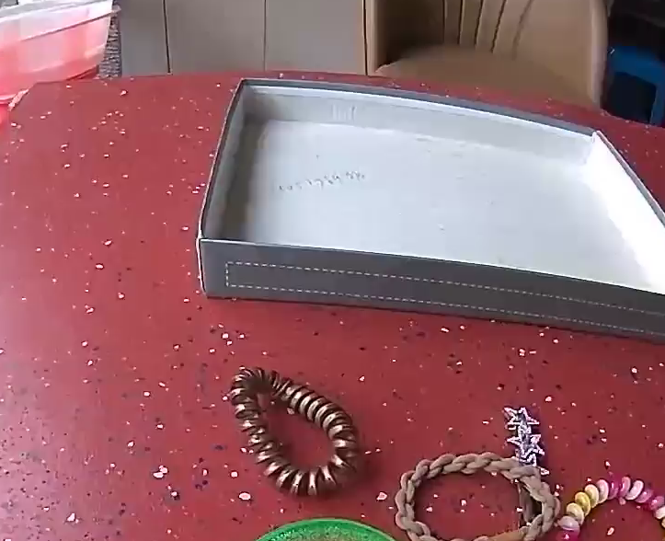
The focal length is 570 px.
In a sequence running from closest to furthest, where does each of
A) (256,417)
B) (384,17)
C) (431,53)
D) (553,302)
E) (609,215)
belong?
(256,417) → (553,302) → (609,215) → (384,17) → (431,53)

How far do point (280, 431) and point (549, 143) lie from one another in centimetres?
35.0

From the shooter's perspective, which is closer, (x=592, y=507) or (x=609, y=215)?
(x=592, y=507)

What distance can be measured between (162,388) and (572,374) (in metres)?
0.199

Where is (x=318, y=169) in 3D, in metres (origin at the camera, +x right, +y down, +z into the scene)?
(-0.008, -0.068, 0.376)

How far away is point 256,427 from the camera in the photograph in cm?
20.3

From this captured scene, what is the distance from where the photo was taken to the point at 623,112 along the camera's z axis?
1.768m

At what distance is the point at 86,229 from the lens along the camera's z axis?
1.029 feet

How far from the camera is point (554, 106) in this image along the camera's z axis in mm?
574

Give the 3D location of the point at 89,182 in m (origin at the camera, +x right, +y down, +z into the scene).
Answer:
(-0.158, -0.065, 0.355)

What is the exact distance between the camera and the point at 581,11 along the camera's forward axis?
3.285ft

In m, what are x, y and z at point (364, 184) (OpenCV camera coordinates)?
(0.022, -0.056, 0.368)

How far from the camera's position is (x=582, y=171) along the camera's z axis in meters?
0.448

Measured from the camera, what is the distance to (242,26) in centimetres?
160.7

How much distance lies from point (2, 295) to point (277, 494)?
7.26 inches

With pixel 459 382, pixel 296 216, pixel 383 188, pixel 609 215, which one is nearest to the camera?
pixel 459 382

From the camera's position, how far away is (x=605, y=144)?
0.424 m

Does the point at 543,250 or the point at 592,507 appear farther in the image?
the point at 543,250

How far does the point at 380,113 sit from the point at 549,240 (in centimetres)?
16.5

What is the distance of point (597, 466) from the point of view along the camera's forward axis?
22.6cm

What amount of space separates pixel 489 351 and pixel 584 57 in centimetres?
99.9

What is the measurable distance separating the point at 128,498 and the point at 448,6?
1.180m

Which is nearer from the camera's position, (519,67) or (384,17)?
(384,17)
